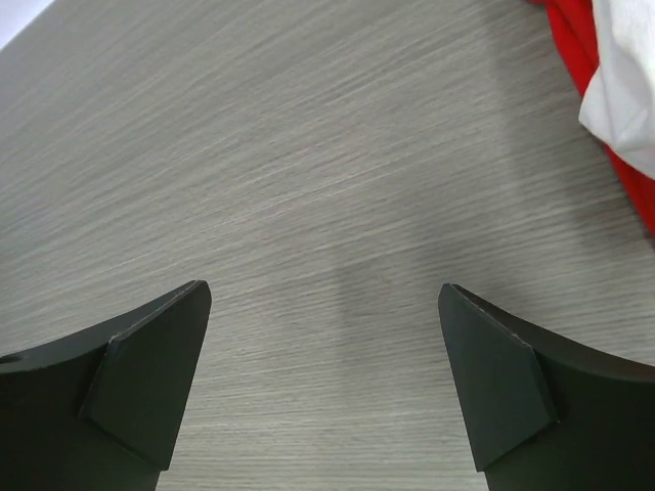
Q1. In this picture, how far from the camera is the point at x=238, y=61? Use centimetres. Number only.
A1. 30.9

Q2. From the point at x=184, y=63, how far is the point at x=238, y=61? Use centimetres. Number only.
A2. 6.4

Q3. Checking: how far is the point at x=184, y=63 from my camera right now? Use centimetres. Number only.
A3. 34.1

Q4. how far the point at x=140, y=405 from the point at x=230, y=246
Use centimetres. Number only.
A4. 19.0

